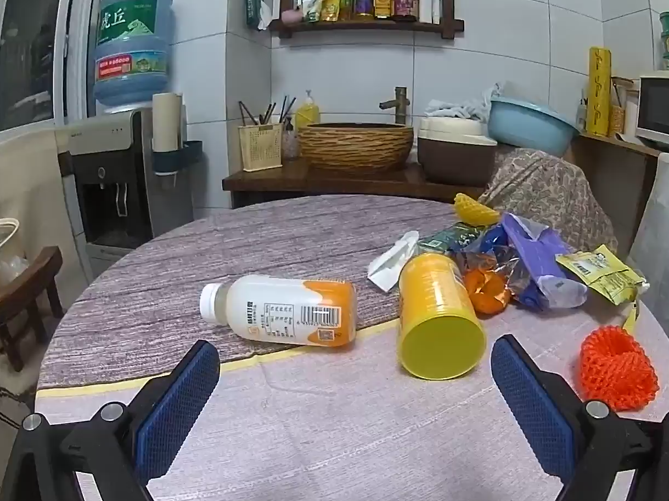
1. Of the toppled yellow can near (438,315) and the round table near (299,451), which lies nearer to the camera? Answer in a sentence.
Between the toppled yellow can near (438,315) and the round table near (299,451), the lens is nearest to the round table.
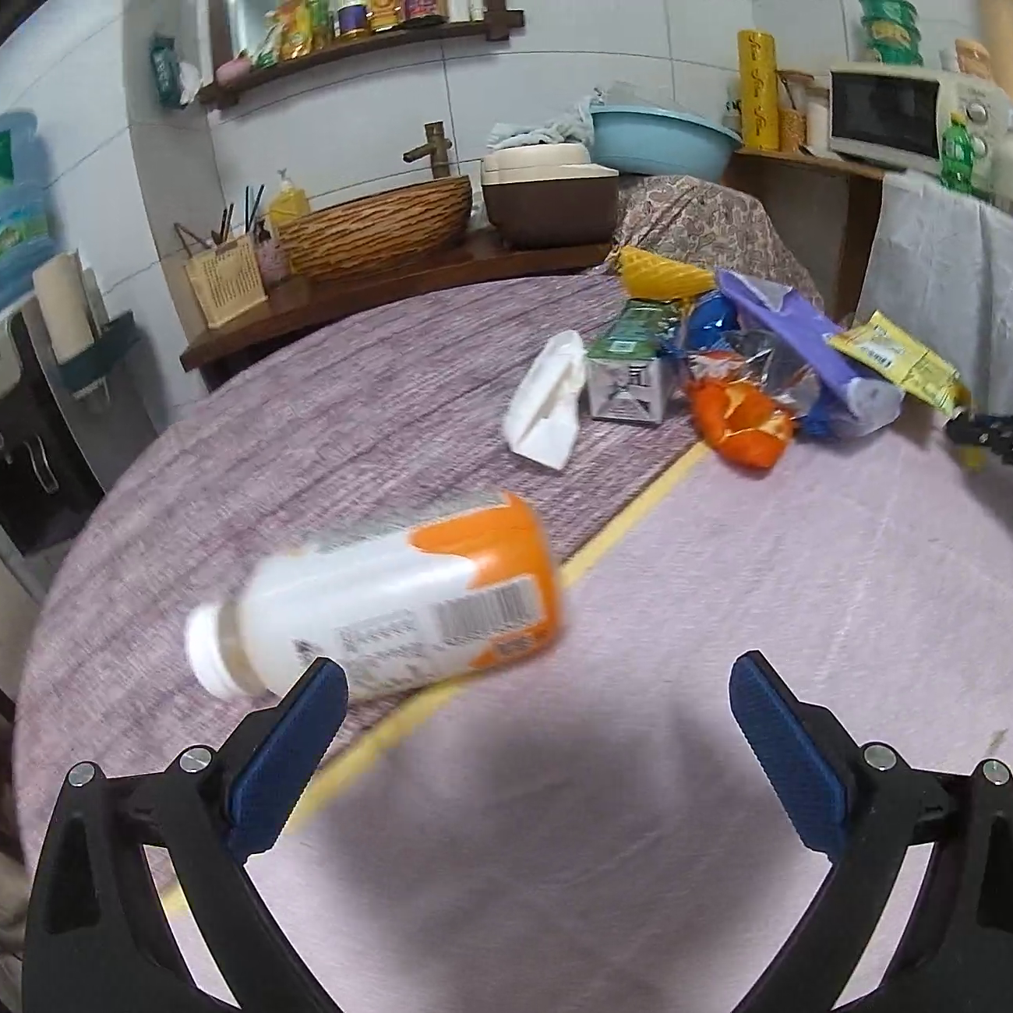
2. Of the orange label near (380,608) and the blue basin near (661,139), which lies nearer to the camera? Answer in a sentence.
Between the orange label near (380,608) and the blue basin near (661,139), the lens is nearest to the orange label.
